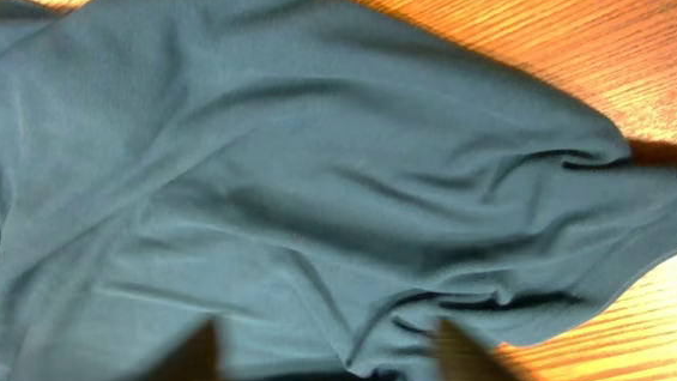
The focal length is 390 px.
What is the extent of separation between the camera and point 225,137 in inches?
9.55

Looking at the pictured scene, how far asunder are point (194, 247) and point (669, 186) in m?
0.302

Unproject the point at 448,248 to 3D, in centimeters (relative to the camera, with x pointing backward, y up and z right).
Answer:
(-25.6, -3.8, 7.3)

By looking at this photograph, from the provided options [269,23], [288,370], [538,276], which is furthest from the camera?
[288,370]

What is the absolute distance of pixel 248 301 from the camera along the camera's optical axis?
0.299 meters

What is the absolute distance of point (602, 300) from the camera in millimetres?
259

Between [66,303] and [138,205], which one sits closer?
[138,205]

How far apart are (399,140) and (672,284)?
0.201 meters

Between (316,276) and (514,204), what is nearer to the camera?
(514,204)

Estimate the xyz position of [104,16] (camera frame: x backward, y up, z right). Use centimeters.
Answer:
(-22.1, 10.0, -13.4)

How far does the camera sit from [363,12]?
20.3 centimetres

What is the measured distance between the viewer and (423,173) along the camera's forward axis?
0.236 metres

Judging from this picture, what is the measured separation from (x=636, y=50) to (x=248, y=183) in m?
0.228

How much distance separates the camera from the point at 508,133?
0.716 ft

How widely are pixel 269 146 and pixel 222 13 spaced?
0.259ft

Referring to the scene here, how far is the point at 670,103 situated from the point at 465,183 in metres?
0.111

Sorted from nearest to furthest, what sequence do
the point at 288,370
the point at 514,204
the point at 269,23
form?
the point at 269,23, the point at 514,204, the point at 288,370

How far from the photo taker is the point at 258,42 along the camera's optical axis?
0.216 m

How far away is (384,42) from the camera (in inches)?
8.18

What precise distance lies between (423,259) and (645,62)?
16.3cm

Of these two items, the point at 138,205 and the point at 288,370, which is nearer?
the point at 138,205

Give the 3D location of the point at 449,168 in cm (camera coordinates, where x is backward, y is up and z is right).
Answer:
(-23.2, 1.3, 6.7)

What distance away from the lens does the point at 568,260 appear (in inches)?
9.81
